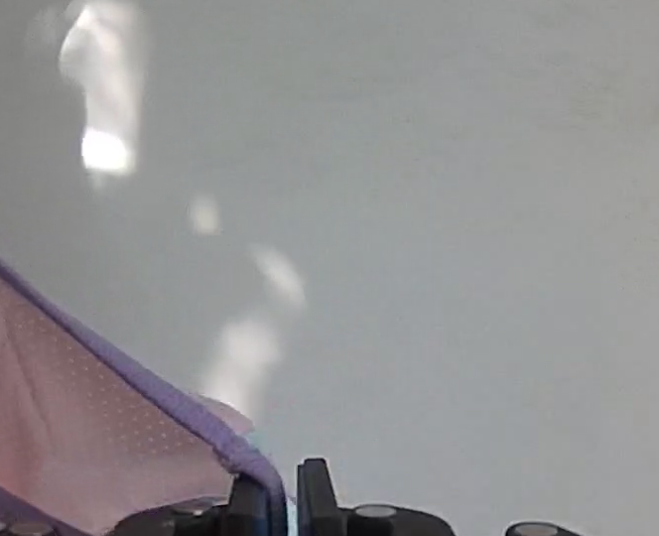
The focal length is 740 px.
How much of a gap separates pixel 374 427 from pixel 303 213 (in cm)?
24.2

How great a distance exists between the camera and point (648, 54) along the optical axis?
0.760m

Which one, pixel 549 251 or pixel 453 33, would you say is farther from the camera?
pixel 453 33

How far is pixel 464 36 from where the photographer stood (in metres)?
0.823

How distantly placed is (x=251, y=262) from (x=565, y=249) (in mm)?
327

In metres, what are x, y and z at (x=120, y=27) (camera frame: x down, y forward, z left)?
(-0.337, 0.960, 0.286)

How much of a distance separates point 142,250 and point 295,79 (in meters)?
0.269

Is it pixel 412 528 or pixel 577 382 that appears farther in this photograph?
pixel 577 382

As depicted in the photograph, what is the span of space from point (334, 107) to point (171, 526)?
0.771 m

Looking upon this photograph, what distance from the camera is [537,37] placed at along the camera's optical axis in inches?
31.51

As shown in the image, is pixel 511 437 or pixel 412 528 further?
pixel 511 437

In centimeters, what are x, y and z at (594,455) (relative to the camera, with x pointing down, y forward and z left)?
(17.0, 63.7, -24.7)

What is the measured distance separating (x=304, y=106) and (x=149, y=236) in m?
0.232

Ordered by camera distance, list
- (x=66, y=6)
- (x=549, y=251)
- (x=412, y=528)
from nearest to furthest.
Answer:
(x=412, y=528) < (x=549, y=251) < (x=66, y=6)

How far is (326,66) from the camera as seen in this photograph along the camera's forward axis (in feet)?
2.797

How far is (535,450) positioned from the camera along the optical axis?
0.652 m

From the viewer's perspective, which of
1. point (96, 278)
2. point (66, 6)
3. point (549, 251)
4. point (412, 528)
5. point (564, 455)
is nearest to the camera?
point (412, 528)

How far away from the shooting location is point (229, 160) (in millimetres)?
836

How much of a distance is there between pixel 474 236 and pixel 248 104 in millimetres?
315

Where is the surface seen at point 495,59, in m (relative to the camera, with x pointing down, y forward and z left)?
(-0.238, 0.803, -0.190)

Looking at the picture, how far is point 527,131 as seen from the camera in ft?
2.503

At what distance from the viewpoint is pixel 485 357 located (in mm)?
693

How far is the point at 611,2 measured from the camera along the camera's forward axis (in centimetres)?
79.4
